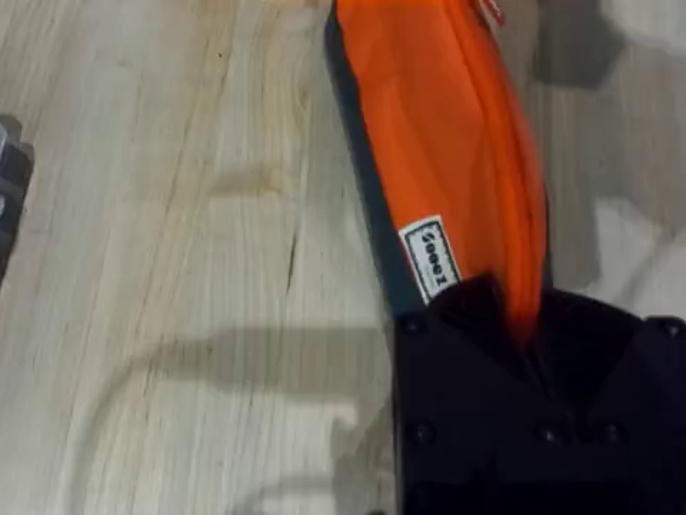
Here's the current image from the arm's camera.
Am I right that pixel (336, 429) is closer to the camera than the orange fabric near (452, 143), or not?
no
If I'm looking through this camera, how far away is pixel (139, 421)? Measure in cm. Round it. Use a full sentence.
From the lens, pixel (139, 421) is about 25 centimetres away.
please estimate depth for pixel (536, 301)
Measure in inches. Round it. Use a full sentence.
Pixel (536, 301) lies at roughly 6 inches from the camera.
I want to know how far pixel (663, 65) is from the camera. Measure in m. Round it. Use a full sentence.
From the viewpoint of this photo, pixel (663, 65) is 0.30 metres away.
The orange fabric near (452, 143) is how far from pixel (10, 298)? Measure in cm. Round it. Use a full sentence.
The direct distance between pixel (10, 298) and the orange fabric near (452, 143) works out to 22 centimetres.
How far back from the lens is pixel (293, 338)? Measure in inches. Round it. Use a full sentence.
Pixel (293, 338) sits 10 inches from the camera.
